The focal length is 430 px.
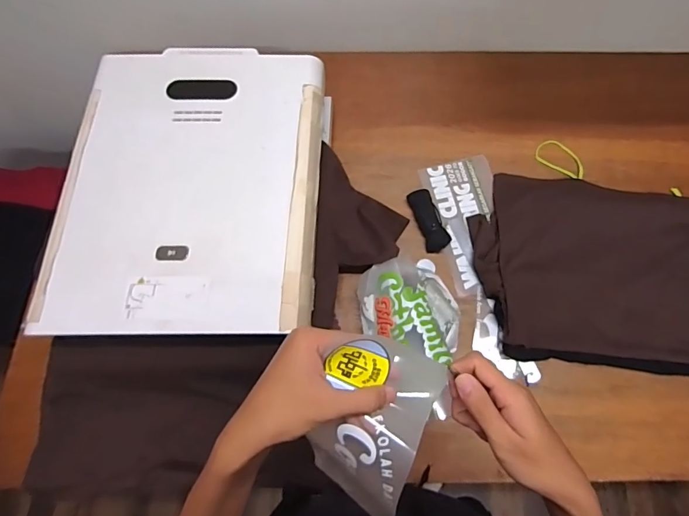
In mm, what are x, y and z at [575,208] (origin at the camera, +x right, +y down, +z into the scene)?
(470, -102, 808)

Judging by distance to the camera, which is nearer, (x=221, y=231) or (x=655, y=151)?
(x=221, y=231)

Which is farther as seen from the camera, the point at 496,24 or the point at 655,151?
the point at 496,24

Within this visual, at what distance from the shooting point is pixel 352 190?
2.824 ft

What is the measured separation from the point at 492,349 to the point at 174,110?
71.2 cm

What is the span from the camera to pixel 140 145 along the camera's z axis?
2.457 ft

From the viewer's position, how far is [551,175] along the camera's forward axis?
2.802 ft

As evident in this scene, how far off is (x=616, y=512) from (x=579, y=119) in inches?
49.99

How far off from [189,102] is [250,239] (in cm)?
29.6

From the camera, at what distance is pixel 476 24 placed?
96.4 cm

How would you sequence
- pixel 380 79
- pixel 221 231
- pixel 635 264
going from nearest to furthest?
pixel 221 231 < pixel 635 264 < pixel 380 79

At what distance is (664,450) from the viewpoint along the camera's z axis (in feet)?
2.237

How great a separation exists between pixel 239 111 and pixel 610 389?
81.9 cm

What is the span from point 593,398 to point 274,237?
616 millimetres

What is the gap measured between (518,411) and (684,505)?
5.255 feet

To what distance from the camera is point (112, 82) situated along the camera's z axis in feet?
2.561

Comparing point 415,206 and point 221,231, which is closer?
point 221,231

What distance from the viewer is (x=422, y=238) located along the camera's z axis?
2.722ft

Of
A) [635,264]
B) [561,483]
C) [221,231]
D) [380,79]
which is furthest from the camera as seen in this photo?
[380,79]

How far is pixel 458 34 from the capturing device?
98.1 cm

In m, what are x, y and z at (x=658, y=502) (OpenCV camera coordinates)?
(1.017, 0.787, 1.311)

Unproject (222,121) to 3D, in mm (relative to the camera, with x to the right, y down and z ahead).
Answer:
(-205, -237, 748)

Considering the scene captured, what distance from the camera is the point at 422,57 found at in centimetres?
99.0
